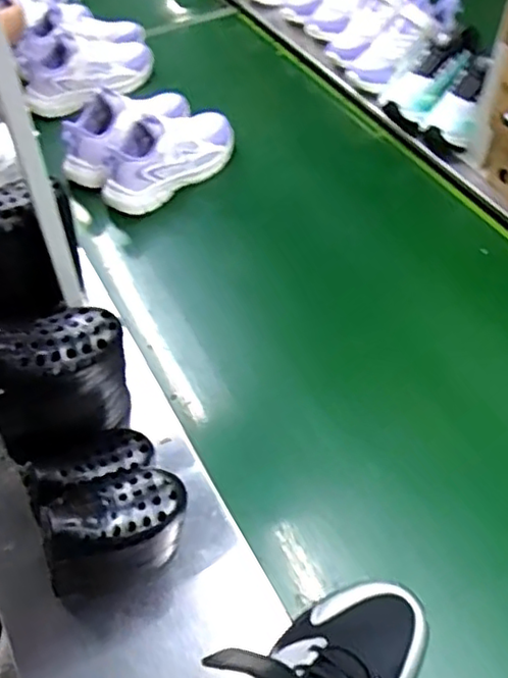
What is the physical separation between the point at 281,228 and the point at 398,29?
1.394ft

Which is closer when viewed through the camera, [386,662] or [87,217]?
[386,662]

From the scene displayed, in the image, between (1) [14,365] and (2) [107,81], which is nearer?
(1) [14,365]

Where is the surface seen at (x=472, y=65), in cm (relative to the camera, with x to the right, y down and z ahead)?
(34.3, -43.0, 102.2)

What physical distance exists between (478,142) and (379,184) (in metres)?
0.168

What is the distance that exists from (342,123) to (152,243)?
0.438 meters

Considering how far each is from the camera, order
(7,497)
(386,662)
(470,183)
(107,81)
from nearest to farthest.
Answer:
(386,662) < (7,497) < (470,183) < (107,81)

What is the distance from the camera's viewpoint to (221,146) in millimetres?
1062

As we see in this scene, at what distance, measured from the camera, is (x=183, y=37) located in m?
1.390

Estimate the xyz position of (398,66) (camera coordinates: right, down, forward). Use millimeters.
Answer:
(247, -467, 1109)

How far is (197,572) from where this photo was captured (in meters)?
0.644

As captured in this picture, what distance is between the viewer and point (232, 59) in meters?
1.412

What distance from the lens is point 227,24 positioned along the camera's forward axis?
1418 mm

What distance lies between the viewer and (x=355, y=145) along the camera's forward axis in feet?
3.777

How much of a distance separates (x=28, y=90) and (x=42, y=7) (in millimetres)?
248

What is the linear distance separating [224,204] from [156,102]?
0.219 m

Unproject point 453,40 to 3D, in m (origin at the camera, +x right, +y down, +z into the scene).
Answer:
(0.321, -0.482, 1.046)

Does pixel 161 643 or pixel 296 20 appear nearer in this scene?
pixel 161 643

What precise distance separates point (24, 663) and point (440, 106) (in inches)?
36.79

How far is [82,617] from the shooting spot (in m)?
0.617

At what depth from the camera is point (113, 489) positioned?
1.841 feet

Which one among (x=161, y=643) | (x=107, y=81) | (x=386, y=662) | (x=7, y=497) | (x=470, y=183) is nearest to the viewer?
(x=386, y=662)

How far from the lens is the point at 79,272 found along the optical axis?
86.4 centimetres
